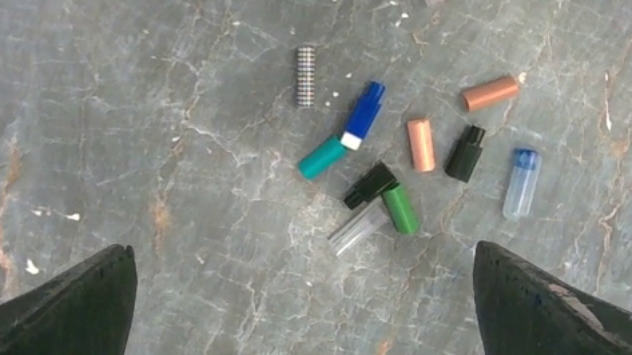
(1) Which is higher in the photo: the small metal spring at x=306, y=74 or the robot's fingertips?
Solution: the small metal spring at x=306, y=74
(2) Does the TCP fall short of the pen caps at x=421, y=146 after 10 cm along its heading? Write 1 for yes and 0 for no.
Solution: 1
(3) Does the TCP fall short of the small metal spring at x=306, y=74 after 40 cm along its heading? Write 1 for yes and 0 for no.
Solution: 0
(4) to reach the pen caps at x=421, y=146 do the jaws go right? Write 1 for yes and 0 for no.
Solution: 1
